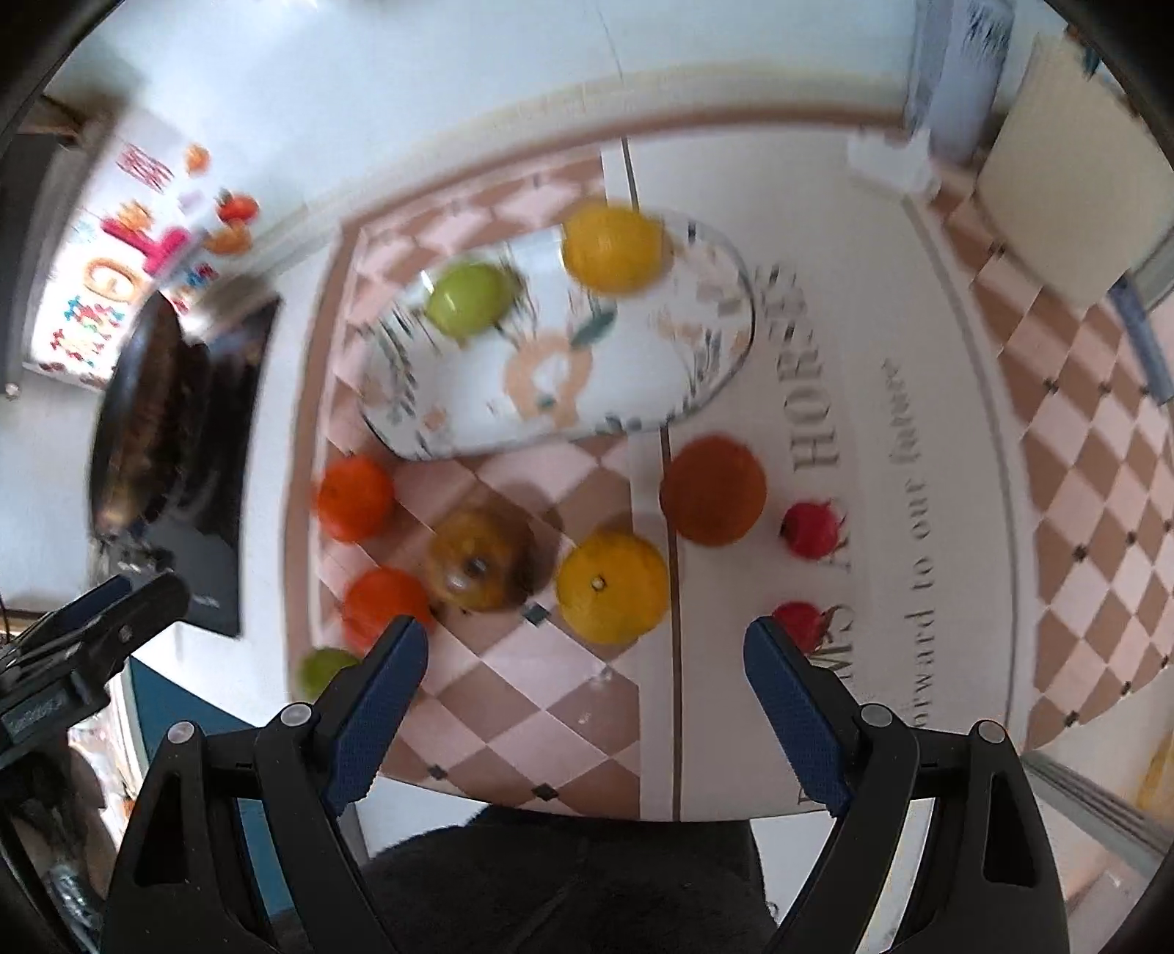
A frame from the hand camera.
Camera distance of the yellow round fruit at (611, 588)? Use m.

0.202 meters

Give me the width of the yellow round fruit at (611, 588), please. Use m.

0.058 meters

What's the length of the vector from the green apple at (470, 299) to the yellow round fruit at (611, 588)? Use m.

0.198 meters

